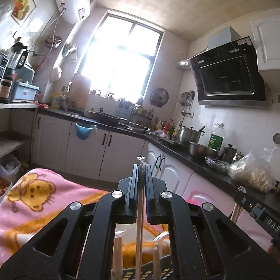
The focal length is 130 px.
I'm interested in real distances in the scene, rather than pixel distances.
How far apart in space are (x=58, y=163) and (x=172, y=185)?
1.18 m

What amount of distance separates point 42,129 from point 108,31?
6.144 ft

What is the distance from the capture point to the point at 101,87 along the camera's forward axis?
71.54 inches

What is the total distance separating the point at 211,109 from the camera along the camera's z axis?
135.8 centimetres

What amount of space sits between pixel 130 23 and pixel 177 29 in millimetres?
866

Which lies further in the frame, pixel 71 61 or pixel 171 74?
pixel 171 74

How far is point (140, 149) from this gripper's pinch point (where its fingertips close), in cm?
136.9

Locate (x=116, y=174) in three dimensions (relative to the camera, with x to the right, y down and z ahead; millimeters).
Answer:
(-268, 402, 1490)

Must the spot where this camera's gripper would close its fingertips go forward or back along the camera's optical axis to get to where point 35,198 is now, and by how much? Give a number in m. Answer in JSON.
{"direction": "forward", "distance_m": 0.156}

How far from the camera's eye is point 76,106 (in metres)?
1.65

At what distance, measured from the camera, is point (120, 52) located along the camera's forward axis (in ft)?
5.85

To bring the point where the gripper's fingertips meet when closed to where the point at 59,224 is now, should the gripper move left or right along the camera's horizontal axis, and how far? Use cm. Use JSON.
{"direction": "left", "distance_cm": 4.4}

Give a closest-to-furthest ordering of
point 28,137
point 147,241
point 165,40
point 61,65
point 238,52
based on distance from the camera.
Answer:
point 147,241, point 238,52, point 28,137, point 61,65, point 165,40

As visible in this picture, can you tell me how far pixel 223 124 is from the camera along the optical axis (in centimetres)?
106.3

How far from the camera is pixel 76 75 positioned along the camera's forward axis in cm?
156.8

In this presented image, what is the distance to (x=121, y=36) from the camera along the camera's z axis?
1.73m

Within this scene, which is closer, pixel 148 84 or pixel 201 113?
pixel 201 113

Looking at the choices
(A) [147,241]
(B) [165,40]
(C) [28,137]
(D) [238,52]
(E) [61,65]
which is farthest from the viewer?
(B) [165,40]

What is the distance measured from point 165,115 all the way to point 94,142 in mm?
1209

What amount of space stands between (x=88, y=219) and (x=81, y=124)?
4.335 ft

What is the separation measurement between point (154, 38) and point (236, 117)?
1975 mm

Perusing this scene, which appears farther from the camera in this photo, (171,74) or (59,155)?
(171,74)

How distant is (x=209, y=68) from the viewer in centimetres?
109.8

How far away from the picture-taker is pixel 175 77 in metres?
2.01

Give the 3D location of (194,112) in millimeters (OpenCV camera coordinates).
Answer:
(728, -356, 1632)

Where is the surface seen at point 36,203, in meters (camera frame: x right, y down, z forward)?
(-0.311, 0.194, 0.275)

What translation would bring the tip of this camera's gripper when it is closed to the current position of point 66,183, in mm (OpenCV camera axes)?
(-283, 136, 305)
